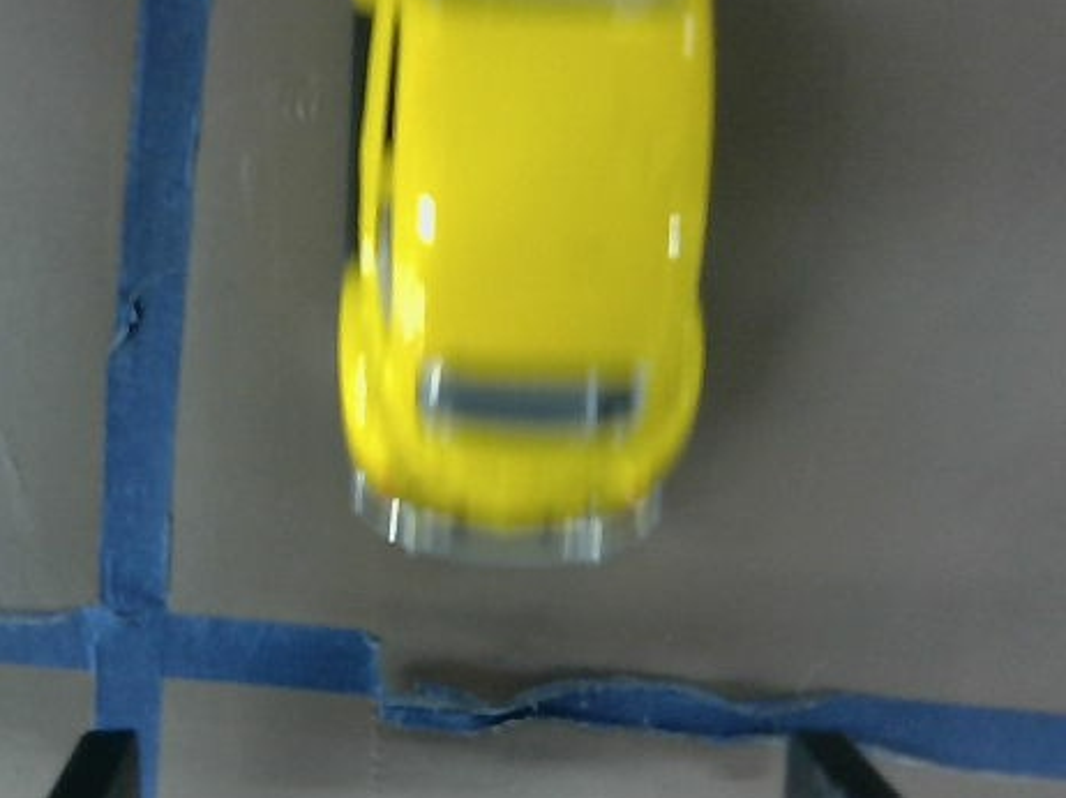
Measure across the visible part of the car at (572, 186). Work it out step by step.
Actual span ≈ 4.3 cm
Edges: (355, 181), (708, 190)
Apparent span = sqrt((708 - 355)^2 + (190 - 181)^2) = 353 px
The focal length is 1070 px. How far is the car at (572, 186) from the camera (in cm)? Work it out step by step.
Distance = focal length * actual span / apparent span = 1070 * 4.3 / 353 = 13.0 cm
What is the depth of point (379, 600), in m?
0.163
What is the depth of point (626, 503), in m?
0.130
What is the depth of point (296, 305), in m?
0.159
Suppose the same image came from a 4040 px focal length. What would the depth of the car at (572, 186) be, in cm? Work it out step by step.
Distance = focal length * actual span / apparent span = 4040 * 4.3 / 353 = 49.2 cm
